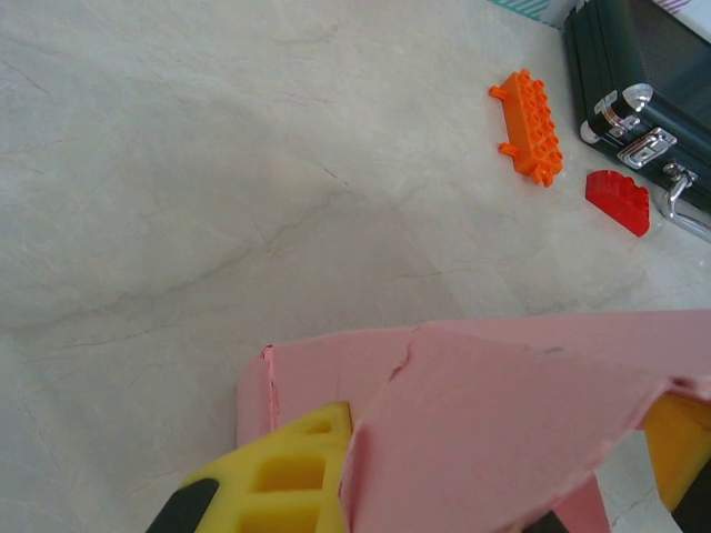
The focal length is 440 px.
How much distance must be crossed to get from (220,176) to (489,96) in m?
0.26

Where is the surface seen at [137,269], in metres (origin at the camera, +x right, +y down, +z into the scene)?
(-0.093, 0.001, 0.190)

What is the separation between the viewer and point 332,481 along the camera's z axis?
63 millimetres

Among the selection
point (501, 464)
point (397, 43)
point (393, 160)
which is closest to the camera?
point (501, 464)

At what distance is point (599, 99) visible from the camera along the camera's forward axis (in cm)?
38.8

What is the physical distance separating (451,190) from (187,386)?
0.21 meters

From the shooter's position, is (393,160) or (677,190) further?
(677,190)

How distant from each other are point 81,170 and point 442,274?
0.20 meters

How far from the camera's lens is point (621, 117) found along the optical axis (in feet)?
1.21

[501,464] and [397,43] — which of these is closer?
[501,464]

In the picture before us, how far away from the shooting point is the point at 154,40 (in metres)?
0.25

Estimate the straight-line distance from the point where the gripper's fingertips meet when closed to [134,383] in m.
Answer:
0.12

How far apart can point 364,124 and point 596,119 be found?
9.13 inches

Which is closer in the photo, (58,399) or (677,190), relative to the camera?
(58,399)

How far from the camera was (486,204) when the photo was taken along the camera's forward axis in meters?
0.31

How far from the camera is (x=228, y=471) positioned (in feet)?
0.21

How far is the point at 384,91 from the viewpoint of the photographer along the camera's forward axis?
1.032 feet

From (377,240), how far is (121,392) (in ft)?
0.49

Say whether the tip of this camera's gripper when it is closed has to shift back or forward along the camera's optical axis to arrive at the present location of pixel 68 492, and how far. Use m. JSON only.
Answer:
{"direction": "forward", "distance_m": 0.057}

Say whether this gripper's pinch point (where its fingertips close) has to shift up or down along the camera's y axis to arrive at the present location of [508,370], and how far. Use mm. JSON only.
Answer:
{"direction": "up", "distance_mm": 21}

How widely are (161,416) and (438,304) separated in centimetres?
15.5

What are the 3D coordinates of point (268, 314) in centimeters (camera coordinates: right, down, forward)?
(-3.8, 2.2, 20.7)

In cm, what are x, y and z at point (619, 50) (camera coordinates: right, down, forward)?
(24.3, -19.5, 38.8)

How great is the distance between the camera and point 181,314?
7.50 inches

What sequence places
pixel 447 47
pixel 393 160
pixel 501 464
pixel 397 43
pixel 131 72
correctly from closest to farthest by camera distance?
pixel 501 464, pixel 131 72, pixel 393 160, pixel 397 43, pixel 447 47

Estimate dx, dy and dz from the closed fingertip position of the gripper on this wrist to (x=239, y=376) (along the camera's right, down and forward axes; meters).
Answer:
(-0.048, 0.012, 0.096)

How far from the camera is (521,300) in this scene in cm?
28.4
